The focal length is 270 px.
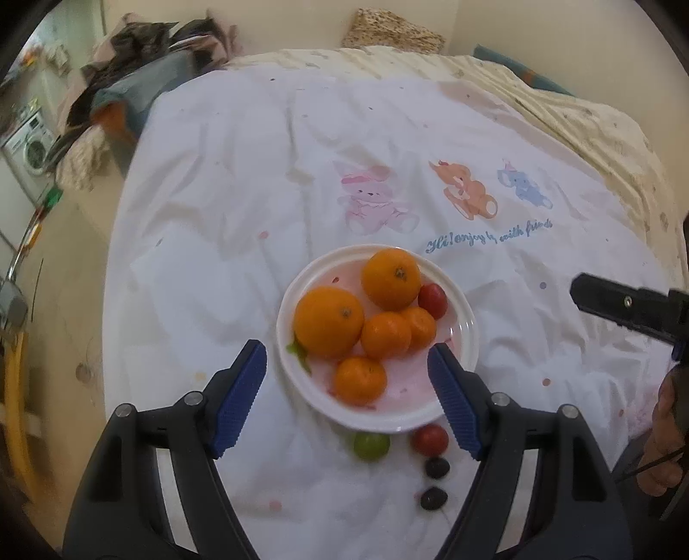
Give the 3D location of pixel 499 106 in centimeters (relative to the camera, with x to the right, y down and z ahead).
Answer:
(46.4, -51.4, 57.8)

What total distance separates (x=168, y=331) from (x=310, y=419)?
15.4 centimetres

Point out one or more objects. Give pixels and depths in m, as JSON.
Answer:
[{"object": "green round fruit", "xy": [371, 446], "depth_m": 0.183}, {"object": "white cartoon-printed bedsheet", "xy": [258, 172], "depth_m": 0.355}]

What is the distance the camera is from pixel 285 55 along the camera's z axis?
649 mm

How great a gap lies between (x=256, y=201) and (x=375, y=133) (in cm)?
27.2

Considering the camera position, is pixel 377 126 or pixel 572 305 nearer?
pixel 572 305

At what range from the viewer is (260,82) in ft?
1.689

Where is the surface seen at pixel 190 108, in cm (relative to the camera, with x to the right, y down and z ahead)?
(-28.4, -30.7, 35.0)

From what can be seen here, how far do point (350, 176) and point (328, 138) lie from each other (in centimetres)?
10.9

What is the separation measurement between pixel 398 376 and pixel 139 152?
0.460m

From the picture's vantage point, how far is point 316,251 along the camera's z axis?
300 millimetres

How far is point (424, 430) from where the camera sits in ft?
0.643

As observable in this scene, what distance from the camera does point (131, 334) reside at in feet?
0.694

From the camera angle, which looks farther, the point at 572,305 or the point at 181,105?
the point at 181,105

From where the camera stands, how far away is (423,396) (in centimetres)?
22.2

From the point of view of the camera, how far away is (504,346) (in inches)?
9.85

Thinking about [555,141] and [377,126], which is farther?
[555,141]

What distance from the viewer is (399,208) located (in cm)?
35.8
